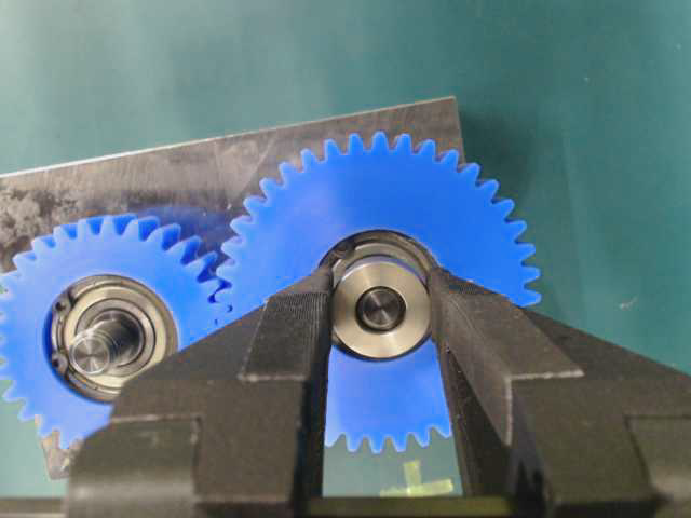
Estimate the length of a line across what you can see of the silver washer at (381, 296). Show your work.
Real size ≈ 2.2 cm
Edges: (381, 258), (381, 358)
Apparent size = 358 - 258 = 100 px
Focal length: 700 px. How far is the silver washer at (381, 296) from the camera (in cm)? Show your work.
Depth = focal length · real size / apparent size = 700 · 2.2 / 100 = 15.4 cm
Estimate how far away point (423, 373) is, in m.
0.180
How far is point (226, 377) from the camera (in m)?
0.092
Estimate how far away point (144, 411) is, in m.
0.082
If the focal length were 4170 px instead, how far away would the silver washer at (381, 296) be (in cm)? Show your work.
Depth = focal length · real size / apparent size = 4170 · 2.2 / 100 = 91.7 cm
